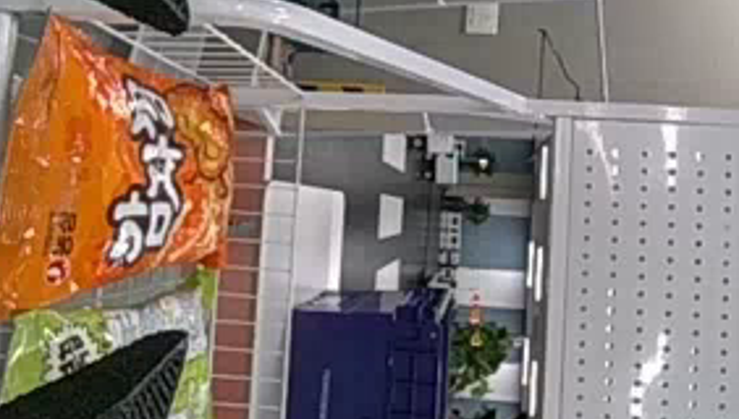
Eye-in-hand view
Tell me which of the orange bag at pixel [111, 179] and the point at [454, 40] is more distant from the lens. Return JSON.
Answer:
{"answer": "point at [454, 40]"}
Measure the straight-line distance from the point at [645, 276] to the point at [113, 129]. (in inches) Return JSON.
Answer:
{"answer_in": 17.9}
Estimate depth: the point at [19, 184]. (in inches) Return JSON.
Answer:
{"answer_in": 12.6}
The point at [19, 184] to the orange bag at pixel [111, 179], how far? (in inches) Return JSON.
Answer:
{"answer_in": 1.9}
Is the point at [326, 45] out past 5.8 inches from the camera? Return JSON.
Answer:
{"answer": true}
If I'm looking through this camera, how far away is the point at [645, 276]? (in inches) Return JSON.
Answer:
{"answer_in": 20.1}
